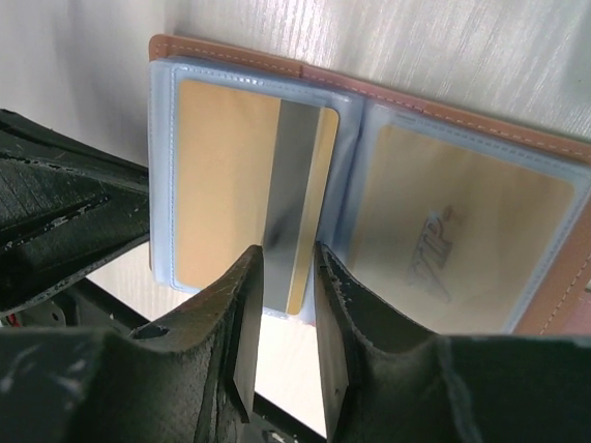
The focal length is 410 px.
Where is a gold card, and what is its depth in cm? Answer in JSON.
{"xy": [456, 226], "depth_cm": 12.2}
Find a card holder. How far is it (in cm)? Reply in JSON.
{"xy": [516, 207], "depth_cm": 11.3}
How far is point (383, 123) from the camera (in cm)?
12.3
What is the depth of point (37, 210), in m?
0.147
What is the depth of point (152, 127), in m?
0.143
